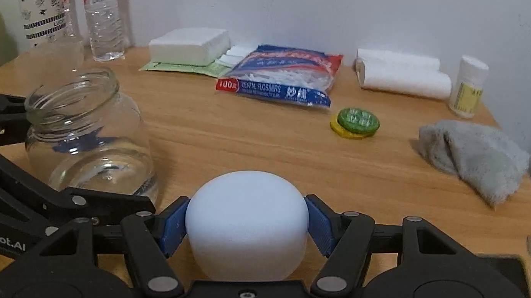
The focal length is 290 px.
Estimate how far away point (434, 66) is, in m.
0.314
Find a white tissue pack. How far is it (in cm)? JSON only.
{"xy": [189, 46], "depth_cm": 35.5}
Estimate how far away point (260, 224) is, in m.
0.111
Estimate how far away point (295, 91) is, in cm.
27.2
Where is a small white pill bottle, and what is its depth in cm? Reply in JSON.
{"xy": [469, 87], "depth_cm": 25.2}
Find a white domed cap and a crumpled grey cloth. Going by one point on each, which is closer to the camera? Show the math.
White domed cap: pixel (247, 223), depth ≈ 11.1 cm
Crumpled grey cloth: pixel (473, 162), depth ≈ 18.0 cm
Comparison: 11.1 < 18.0
Closer: white domed cap
